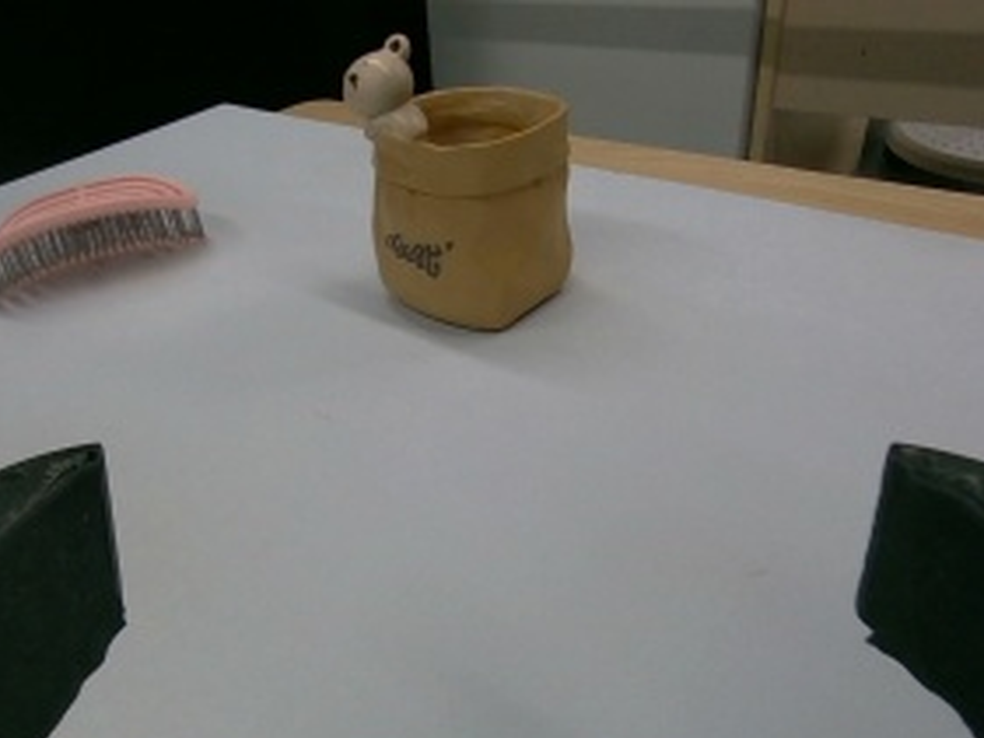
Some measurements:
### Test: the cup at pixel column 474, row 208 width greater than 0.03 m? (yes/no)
Yes

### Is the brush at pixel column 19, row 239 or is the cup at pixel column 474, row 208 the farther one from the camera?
The brush

